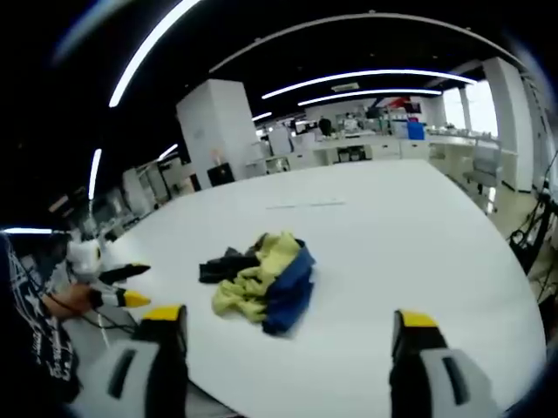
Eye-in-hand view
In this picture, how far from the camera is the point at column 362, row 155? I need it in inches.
167.2 inches.
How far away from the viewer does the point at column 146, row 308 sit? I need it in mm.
322 millimeters.
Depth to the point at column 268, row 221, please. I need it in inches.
23.0 inches.
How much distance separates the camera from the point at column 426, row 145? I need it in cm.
165.6 centimeters.
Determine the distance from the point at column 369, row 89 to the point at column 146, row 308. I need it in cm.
671.6 centimeters.
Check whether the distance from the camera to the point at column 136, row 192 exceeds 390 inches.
No.
